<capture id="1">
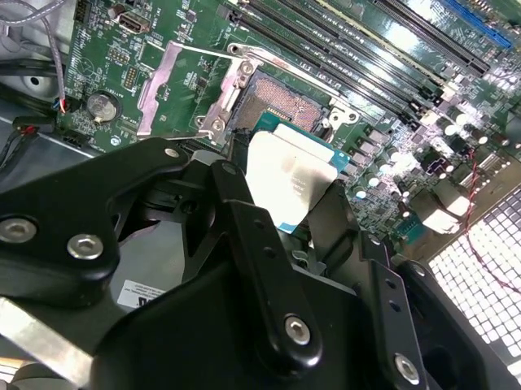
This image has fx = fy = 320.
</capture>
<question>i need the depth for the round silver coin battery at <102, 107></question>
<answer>0.226 m</answer>
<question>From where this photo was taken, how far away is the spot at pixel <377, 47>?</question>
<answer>0.202 m</answer>
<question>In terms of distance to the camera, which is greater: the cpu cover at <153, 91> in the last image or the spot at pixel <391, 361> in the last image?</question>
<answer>the cpu cover at <153, 91> in the last image</answer>
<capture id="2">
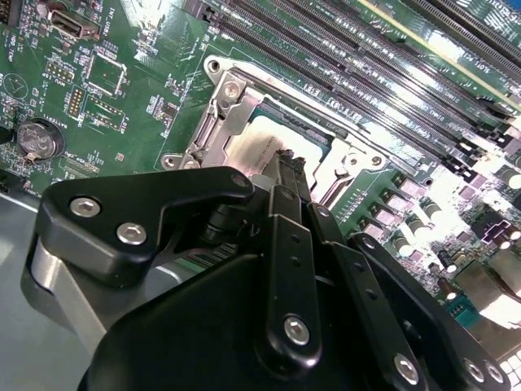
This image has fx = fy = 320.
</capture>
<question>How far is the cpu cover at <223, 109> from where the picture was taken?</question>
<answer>0.155 m</answer>
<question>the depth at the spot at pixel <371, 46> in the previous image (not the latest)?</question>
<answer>0.202 m</answer>
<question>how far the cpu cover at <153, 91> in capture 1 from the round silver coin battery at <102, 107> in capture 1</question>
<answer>0.038 m</answer>
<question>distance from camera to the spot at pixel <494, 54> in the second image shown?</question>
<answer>0.133 m</answer>
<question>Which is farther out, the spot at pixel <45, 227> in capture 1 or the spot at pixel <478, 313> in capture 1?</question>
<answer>the spot at pixel <478, 313> in capture 1</answer>
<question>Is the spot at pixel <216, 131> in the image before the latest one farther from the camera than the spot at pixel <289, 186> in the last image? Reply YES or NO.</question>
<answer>YES</answer>
